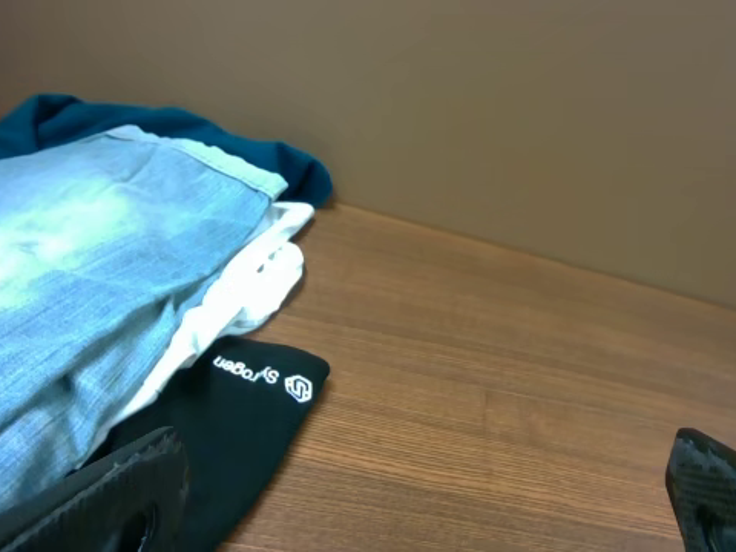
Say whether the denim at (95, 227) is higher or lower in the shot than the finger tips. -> The denim at (95, 227) is higher in the shot.
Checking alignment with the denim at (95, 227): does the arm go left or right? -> For the denim at (95, 227), it's left.
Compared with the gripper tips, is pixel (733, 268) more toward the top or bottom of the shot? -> Pixel (733, 268) is closer to the top edge than the gripper tips.
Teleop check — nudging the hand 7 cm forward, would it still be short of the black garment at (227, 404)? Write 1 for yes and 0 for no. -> 1
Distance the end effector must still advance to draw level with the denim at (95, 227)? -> Close to 25.3 cm.
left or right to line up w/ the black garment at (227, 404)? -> Pretty sure it's left.
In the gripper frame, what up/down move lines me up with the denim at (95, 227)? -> For the arm to point straight at the denim at (95, 227), its up/down shift in the gripper frame is 4.8 cm down.
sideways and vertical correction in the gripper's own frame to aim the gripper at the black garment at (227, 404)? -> The gripper should go 12.4 cm left and 12.9 cm down.
